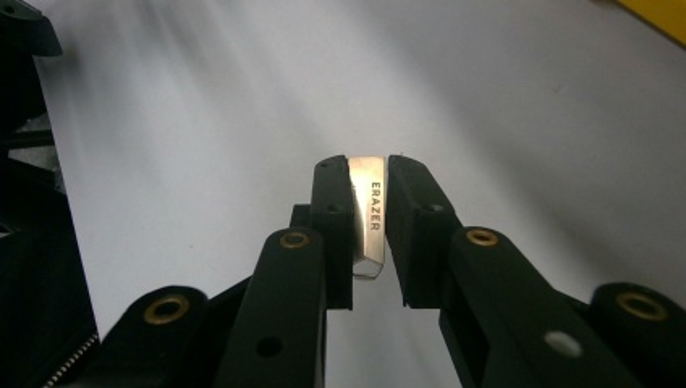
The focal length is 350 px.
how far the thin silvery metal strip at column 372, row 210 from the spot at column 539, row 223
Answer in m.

0.074

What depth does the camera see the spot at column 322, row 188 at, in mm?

92

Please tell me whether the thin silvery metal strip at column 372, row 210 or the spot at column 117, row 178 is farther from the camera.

spot at column 117, row 178

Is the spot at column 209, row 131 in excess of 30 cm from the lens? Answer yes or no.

no

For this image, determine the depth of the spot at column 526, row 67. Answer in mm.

150

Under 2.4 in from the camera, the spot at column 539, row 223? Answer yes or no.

no

